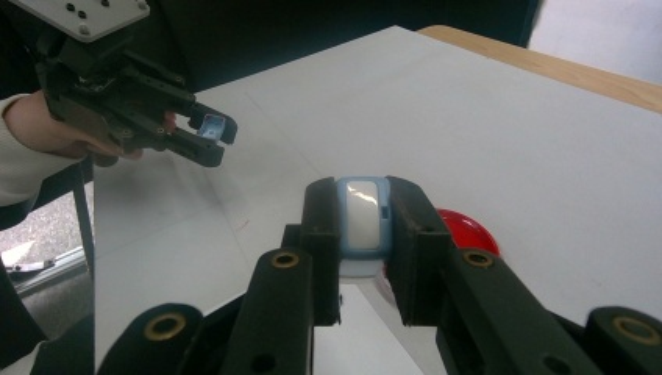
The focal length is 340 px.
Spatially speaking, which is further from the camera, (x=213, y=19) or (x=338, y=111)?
(x=213, y=19)

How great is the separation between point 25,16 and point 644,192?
17.51 inches

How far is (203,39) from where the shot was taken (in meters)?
1.04

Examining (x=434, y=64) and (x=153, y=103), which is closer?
(x=153, y=103)

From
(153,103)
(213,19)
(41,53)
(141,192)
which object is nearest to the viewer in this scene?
(41,53)

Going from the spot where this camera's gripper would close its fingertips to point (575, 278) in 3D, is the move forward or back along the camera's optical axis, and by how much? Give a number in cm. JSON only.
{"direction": "forward", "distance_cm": 9.6}

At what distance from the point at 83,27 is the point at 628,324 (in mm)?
272

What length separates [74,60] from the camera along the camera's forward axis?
0.22 meters

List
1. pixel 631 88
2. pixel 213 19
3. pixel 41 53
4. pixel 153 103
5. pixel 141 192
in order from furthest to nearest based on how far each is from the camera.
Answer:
pixel 213 19 → pixel 631 88 → pixel 141 192 → pixel 153 103 → pixel 41 53

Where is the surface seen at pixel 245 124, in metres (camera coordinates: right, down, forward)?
(-0.099, -0.074, 0.400)

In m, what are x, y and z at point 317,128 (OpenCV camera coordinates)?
(-0.014, -0.064, 0.374)

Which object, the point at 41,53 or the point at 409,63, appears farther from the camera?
the point at 409,63

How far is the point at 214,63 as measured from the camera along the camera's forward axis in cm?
108.9

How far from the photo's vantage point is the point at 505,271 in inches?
2.62

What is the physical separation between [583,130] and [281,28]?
98.4cm

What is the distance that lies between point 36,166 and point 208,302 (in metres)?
0.20

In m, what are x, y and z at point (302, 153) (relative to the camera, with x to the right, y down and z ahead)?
(-0.028, -0.033, 0.343)

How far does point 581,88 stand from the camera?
40.0 cm

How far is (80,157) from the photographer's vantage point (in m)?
0.29

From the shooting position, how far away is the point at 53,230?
1.27m

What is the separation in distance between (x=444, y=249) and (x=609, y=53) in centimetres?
179.7

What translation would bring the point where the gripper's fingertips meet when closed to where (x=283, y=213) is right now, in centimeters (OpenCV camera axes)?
(-4.8, 1.6, 17.2)

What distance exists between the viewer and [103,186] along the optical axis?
0.34m

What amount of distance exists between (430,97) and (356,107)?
8.6 cm

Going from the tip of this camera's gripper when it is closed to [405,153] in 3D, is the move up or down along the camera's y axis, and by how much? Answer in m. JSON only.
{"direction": "up", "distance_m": 0.038}

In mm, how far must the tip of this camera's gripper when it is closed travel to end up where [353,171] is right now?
203

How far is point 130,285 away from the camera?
24.9 centimetres
